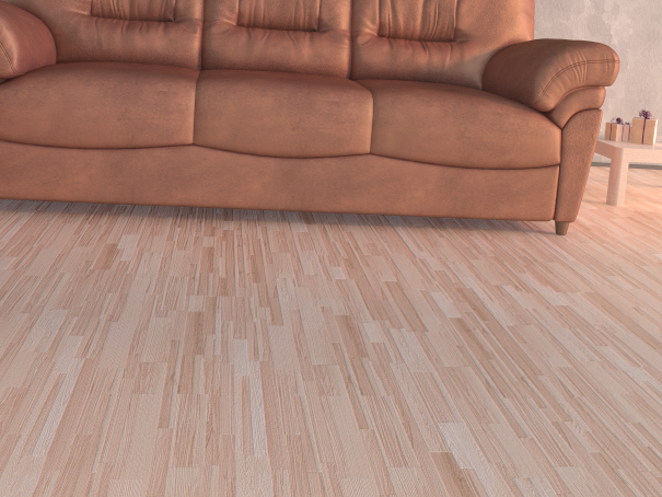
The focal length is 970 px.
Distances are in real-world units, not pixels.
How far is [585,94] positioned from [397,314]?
1.27 meters

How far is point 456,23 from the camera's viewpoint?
372 cm

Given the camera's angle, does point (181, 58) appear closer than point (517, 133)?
No

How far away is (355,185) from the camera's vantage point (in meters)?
3.12

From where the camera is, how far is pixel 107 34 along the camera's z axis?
3.50 meters

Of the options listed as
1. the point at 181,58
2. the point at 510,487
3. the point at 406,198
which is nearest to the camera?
the point at 510,487

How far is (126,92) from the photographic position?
2966mm

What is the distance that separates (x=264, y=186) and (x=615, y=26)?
2.60 metres

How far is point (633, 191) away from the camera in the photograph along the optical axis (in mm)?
4288

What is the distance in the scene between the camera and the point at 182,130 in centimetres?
302

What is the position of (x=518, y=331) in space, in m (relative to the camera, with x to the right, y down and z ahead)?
(0.43, 0.19, 2.22)

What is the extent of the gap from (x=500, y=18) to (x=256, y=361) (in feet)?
7.48

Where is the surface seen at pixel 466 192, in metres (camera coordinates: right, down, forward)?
(0.45, -0.18, 3.16)

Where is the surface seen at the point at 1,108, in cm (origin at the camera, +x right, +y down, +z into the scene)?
(-98, -42, 293)

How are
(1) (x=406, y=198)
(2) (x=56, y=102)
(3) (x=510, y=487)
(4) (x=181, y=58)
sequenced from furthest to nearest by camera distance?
1. (4) (x=181, y=58)
2. (1) (x=406, y=198)
3. (2) (x=56, y=102)
4. (3) (x=510, y=487)

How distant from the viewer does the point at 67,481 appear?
1.43 meters

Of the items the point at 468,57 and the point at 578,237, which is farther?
the point at 468,57

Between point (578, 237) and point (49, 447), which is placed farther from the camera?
point (578, 237)

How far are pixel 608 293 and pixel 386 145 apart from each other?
89cm

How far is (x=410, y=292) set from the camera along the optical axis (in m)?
2.47

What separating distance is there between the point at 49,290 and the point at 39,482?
3.10 feet

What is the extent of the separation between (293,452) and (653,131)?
2916 mm

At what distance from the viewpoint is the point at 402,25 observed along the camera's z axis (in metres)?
3.71
